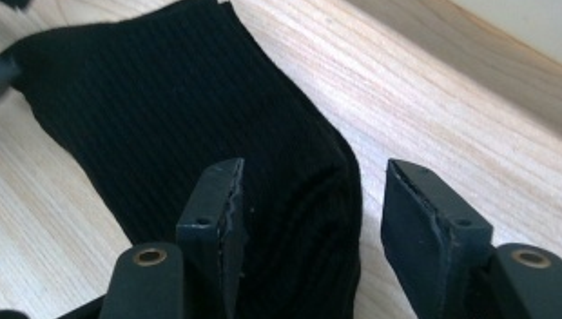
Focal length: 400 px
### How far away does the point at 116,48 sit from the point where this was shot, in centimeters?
Approx. 15 centimeters

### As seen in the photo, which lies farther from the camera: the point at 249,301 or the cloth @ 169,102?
The cloth @ 169,102

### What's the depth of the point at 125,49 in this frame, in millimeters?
Approx. 149 millimeters

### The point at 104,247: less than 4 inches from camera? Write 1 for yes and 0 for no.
0

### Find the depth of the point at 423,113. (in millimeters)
Approx. 147 millimeters

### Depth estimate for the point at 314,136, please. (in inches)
Approx. 5 inches

